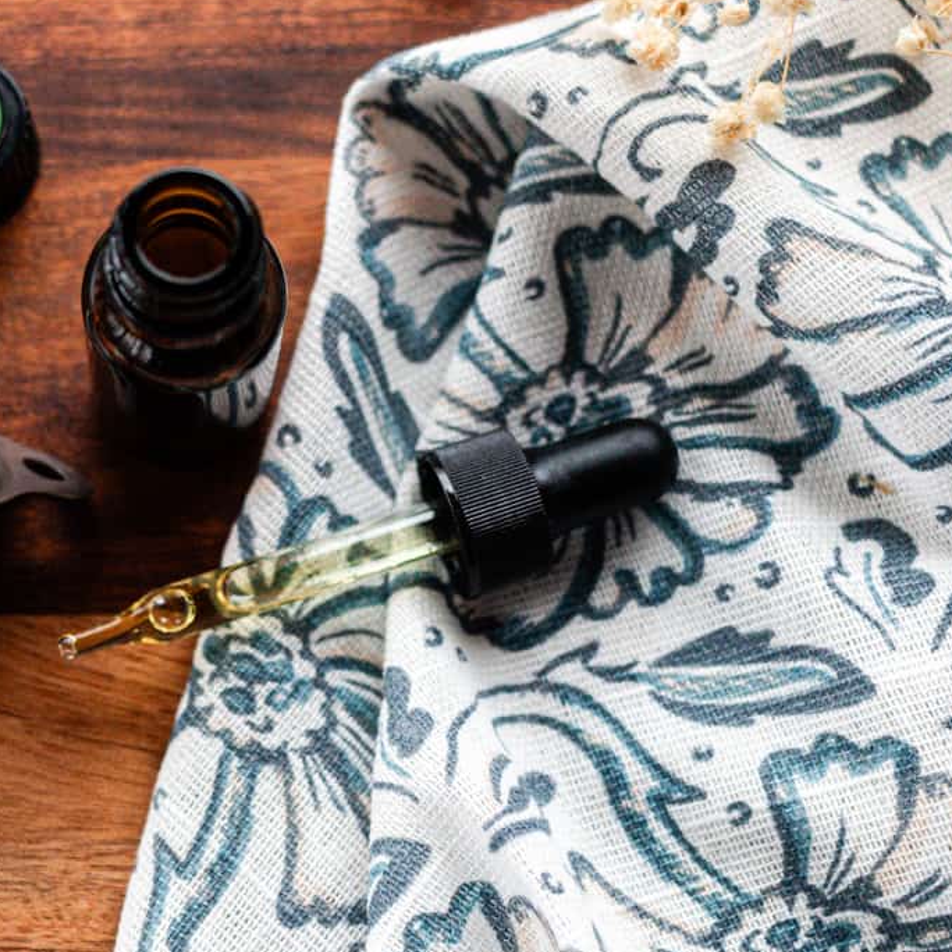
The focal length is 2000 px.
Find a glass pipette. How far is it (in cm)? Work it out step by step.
Pixel: (454, 526)
Edge pixels: (63, 646), (674, 446)
Span in pixels = sqrt((674 - 63)^2 + (646 - 446)^2) = 643 px
Real span: about 8.8 cm
Depth = focal length * real span / span in pixels = 2000 * 8.8 / 643 = 27.4 cm
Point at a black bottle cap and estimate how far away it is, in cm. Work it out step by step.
Pixel: (539, 492)
Edge pixels: (448, 521), (672, 451)
Span in pixels = sqrt((672 - 448)^2 + (521 - 451)^2) = 235 px
Real span: about 3.2 cm
Depth = focal length * real span / span in pixels = 2000 * 3.2 / 235 = 27.2 cm
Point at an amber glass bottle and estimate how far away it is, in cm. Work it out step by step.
Pixel: (184, 308)
Edge pixels: (184, 167), (184, 434)
Span in pixels = 434 - 167 = 267 px
Real span: about 3.5 cm
Depth = focal length * real span / span in pixels = 2000 * 3.5 / 267 = 26.2 cm
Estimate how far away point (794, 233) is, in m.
0.266
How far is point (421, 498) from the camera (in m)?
0.281
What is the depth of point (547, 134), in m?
0.277
